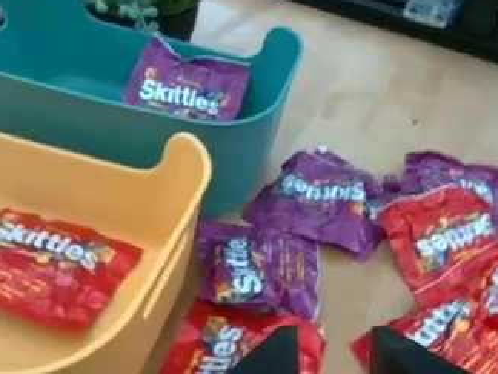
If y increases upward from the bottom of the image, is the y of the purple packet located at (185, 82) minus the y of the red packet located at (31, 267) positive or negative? positive
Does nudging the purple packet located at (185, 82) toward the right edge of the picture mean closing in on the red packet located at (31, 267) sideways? no
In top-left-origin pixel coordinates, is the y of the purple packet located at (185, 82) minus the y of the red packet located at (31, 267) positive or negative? negative
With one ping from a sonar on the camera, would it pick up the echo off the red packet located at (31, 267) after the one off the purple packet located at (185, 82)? no
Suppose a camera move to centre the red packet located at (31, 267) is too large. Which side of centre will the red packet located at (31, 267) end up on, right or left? right
